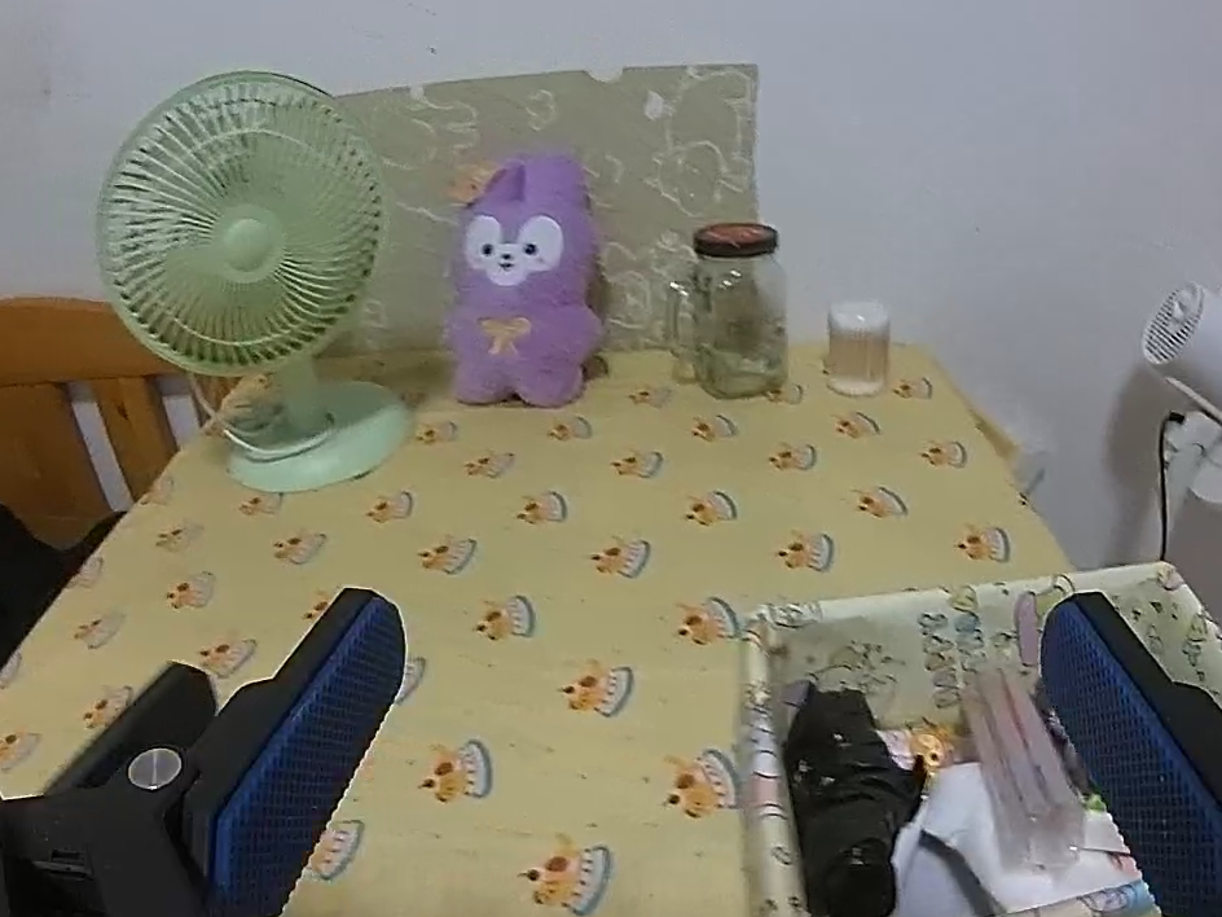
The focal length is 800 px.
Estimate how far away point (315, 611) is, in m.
0.443
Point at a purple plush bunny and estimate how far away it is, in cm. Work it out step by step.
Location: (519, 303)
Edges: (524, 157), (524, 404)
Size in pixels = 404 − 157 = 247 px
True size ≈ 22.8 cm
Distance from the camera = focal length × true size ÷ size in pixels = 800 × 22.8 ÷ 247 = 73.8 cm
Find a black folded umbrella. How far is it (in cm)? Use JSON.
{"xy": [842, 793], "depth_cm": 24.6}
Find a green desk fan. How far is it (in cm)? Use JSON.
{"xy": [247, 275], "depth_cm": 46.2}
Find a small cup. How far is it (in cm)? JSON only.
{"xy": [858, 349], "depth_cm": 69.4}
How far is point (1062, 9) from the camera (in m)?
0.694
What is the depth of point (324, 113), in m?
0.471
